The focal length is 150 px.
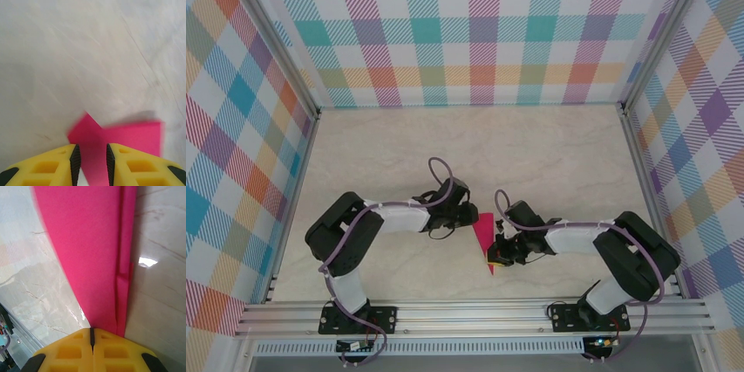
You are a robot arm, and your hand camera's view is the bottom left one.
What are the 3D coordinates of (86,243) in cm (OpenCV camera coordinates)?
(-0.3, -1.5, 6.6)

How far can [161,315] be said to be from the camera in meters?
0.06

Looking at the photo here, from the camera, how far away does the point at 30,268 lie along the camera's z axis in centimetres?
12.3

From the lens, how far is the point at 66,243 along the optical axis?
75mm

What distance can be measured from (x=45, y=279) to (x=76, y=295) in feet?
0.12

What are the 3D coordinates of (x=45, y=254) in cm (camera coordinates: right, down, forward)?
(-3.0, -1.6, 9.6)

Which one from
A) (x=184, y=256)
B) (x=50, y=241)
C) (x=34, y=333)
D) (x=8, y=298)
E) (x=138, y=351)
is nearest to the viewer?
(x=184, y=256)

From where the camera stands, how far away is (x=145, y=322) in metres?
0.06

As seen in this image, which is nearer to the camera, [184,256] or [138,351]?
[184,256]

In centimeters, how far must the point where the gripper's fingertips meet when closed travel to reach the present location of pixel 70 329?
3.2

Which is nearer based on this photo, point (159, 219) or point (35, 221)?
point (159, 219)

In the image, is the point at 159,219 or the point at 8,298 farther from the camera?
the point at 8,298

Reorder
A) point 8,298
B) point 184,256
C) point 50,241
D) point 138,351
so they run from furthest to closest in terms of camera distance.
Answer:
point 8,298, point 50,241, point 138,351, point 184,256

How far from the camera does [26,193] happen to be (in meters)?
0.08

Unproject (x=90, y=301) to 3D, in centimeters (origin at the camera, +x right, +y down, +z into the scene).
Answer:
(-0.2, 1.2, 8.2)

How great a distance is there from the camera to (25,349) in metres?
0.34

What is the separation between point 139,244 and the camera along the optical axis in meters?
0.05

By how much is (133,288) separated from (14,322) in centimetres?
30.5

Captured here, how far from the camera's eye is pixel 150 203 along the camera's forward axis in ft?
0.14

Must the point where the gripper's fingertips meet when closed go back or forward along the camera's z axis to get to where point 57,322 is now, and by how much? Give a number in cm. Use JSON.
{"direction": "forward", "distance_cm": 4.0}

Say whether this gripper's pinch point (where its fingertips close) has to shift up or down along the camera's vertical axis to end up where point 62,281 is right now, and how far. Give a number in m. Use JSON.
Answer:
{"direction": "up", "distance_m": 0.034}

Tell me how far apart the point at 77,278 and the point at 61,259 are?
0.01 m

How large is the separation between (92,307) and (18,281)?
0.360 feet

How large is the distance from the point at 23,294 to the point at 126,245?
0.484 ft

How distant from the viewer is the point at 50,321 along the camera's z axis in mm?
144

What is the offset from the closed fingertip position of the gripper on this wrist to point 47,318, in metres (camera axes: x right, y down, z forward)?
(-0.044, 0.002, 0.052)
